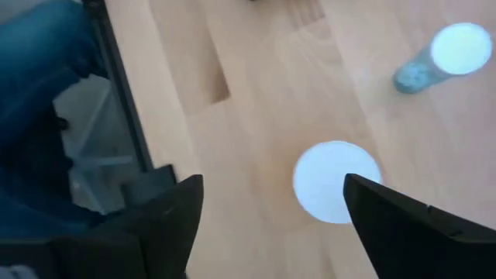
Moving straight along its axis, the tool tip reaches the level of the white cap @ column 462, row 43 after 3.8 centimeters.
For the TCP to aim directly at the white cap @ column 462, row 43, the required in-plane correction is 9.6 centimeters right and 5.8 centimeters up.
